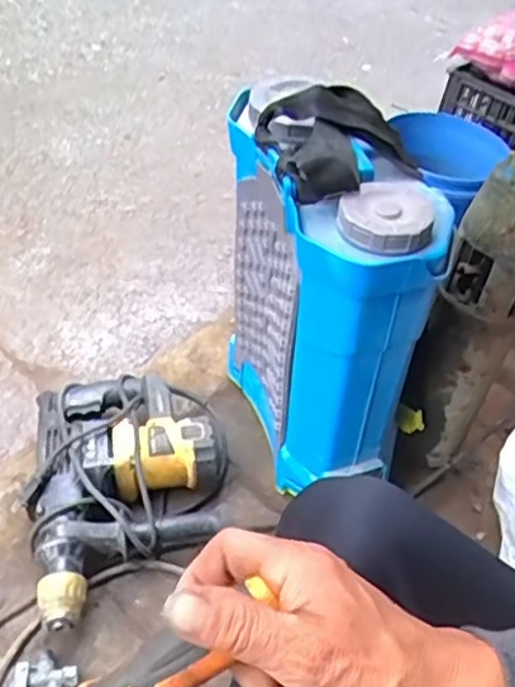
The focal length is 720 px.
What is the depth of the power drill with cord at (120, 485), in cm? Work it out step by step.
Endpoints: (72, 383), (72, 627)
Physical size ≈ 32.9 cm
Apparent size = 627 − 383 = 244 px
Distance = focal length × physical size / apparent size = 720 × 32.9 / 244 = 97.1 cm
